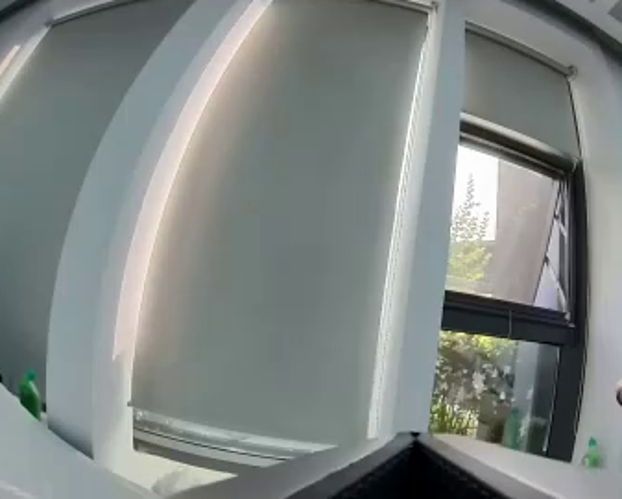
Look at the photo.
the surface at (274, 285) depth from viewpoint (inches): 32.7
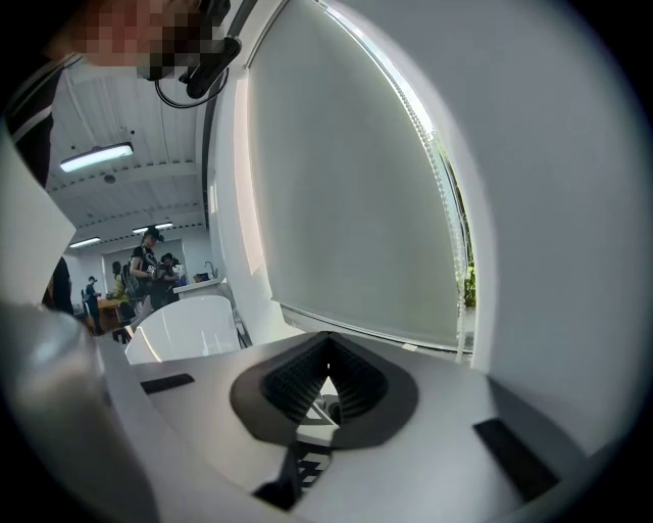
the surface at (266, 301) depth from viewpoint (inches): 28.7
